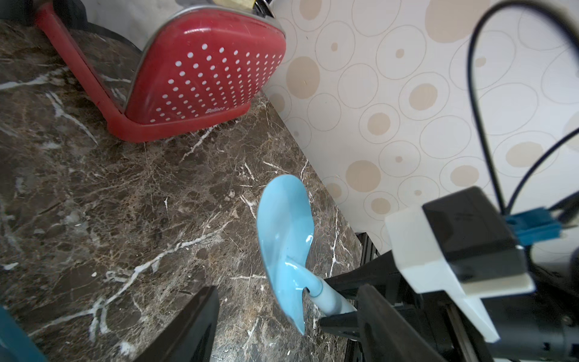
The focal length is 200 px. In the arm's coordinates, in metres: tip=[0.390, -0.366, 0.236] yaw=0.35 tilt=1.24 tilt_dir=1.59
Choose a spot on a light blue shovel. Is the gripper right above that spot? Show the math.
Light blue shovel: at (284, 265)
Spot straight below the gripper: (150, 321)
Gap right in the image ~ 0.019 m
Gap up in the image ~ 0.021 m
Image right, in the arm's axes = (cos(yaw), sin(yaw)) = (cos(0.35), sin(0.35)) = (0.939, 0.343)
Image up, in the arm's axes = (-sin(yaw), cos(yaw)) = (-0.343, 0.939)
Move = gap right * image right + gap up * image up = 0.019 * (0.939, 0.343) + 0.021 * (-0.343, 0.939) = (0.011, 0.026) m
New position = tip + move = (0.390, -0.366) + (0.011, 0.026) = (0.401, -0.340) m
Length of the move = sqrt(0.011**2 + 0.026**2) = 0.028 m
Lined up (within 0.02 m)? 0.028 >= 0.02, so no
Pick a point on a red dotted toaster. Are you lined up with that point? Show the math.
Red dotted toaster: at (214, 54)
Spot straight below the gripper: (150, 321)
Gap right in the image ~ -0.061 m (as if seen from straight overhead; perspective puts the point's pixel right of the landing spot)
Gap up in the image ~ 0.230 m
Image right, in the arm's axes = (cos(yaw), sin(yaw)) = (cos(0.35), sin(0.35)) = (0.939, 0.343)
Image up, in the arm's axes = (-sin(yaw), cos(yaw)) = (-0.343, 0.939)
Move = gap right * image right + gap up * image up = -0.061 * (0.939, 0.343) + 0.230 * (-0.343, 0.939) = (-0.136, 0.195) m
New position = tip + move = (0.390, -0.366) + (-0.136, 0.195) = (0.254, -0.171) m
Length of the move = sqrt((-0.136)**2 + 0.195**2) = 0.238 m
Lined up (within 0.02 m)? 0.238 >= 0.02, so no
